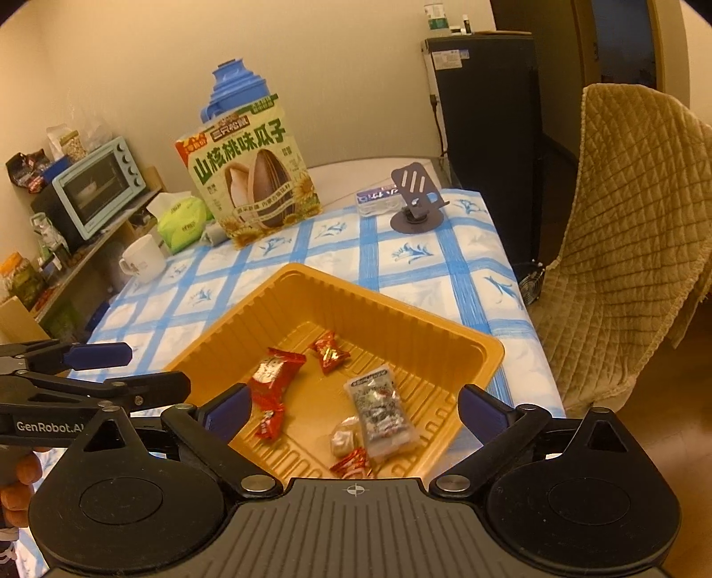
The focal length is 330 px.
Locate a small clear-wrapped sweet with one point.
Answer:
(345, 439)

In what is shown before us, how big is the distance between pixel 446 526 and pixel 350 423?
0.814ft

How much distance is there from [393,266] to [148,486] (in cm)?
42.1

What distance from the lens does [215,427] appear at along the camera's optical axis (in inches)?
3.69

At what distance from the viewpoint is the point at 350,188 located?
2.237ft

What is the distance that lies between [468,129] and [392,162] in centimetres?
25.6

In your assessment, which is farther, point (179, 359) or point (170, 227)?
point (170, 227)

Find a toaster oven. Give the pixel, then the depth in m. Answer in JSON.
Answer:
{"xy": [98, 187], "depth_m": 1.016}

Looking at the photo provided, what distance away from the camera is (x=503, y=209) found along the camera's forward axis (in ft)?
2.981

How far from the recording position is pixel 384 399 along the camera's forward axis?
0.917 feet

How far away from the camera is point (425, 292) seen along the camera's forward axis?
396 millimetres

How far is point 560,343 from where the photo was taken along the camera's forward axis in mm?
640

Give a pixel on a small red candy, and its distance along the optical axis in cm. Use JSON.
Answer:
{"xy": [329, 351], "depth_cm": 34.2}

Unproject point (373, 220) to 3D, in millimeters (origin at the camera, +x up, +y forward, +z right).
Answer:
(148, 554, 31)

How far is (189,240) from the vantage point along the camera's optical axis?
70.4 centimetres

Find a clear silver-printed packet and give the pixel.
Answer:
(381, 408)

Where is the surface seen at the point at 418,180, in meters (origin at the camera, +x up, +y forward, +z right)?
(0.191, 0.468, 0.096)

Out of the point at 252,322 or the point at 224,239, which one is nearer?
the point at 252,322

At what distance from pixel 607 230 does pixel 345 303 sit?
2.042 feet

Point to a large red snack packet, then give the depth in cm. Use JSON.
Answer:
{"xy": [276, 376], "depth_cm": 32.3}

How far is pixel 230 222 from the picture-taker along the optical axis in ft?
1.877

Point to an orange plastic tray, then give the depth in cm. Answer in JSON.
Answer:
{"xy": [378, 303], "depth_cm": 30.9}

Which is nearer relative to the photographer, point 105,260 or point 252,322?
point 252,322
